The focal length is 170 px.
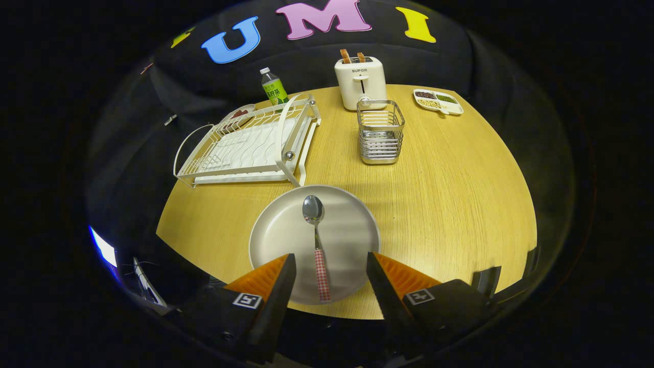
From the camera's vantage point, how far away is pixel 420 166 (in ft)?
0.864

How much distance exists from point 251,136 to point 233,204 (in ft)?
0.808

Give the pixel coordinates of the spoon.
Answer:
(317, 239)

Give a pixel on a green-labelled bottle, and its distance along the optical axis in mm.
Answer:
(274, 86), 382 mm

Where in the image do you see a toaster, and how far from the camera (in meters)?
(360, 82), 0.305 meters

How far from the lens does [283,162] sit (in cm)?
23.1

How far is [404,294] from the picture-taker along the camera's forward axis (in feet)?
0.234

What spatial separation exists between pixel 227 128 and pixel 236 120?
0.093 metres

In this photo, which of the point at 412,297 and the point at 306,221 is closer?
the point at 412,297

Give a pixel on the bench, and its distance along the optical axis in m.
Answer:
(449, 205), 0.213 m

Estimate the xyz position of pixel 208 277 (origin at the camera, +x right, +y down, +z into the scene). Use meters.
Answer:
(-0.985, 0.799, 0.876)

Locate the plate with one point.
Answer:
(285, 229)

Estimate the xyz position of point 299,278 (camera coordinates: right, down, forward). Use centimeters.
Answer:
(-4.4, 14.1, 20.2)

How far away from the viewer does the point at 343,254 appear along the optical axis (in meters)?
0.212

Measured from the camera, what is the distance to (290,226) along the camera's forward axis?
0.806 feet

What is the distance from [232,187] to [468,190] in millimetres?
493

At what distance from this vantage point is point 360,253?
20.6 cm

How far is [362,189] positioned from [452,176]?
0.167 metres

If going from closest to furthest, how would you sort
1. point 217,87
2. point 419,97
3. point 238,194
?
1. point 238,194
2. point 419,97
3. point 217,87

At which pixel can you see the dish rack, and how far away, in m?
(251,145), 0.405 m

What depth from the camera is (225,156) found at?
41.9 centimetres

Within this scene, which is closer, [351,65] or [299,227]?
[299,227]

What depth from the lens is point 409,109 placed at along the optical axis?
372 millimetres
